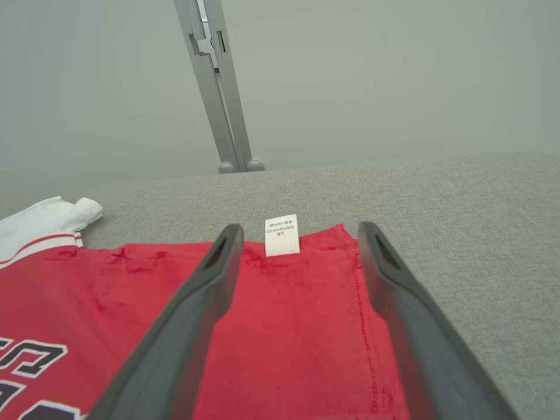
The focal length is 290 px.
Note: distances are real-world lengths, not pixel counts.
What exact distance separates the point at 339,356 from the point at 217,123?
1.858 feet

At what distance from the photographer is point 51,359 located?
18.2 centimetres

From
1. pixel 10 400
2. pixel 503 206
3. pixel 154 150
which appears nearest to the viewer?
pixel 10 400

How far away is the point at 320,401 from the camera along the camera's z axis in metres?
0.141

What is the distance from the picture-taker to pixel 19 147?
70.0cm

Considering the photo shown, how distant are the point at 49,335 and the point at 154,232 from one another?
11.1 centimetres

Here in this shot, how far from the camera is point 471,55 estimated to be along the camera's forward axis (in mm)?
507

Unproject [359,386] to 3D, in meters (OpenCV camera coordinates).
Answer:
(0.041, 0.090, 0.145)

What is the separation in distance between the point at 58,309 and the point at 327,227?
0.216m

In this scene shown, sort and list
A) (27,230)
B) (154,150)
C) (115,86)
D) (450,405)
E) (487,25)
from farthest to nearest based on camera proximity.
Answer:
(154,150), (115,86), (487,25), (27,230), (450,405)

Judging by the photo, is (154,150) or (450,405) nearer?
(450,405)

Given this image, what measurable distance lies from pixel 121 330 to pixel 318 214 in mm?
181

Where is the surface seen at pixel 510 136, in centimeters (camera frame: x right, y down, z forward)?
(49.5, -15.9, 59.1)

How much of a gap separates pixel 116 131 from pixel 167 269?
0.561 metres

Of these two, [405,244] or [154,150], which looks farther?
[154,150]

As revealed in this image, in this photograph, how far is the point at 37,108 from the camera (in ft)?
2.082

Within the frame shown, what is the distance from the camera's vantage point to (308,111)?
0.595 m

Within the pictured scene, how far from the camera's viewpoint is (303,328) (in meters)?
0.175

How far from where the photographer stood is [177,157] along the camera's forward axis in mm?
685

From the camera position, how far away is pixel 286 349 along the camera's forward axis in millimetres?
165

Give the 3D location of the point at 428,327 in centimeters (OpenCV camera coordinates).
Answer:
(3.4, 2.7, 6.5)

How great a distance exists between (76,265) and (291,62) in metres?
0.484
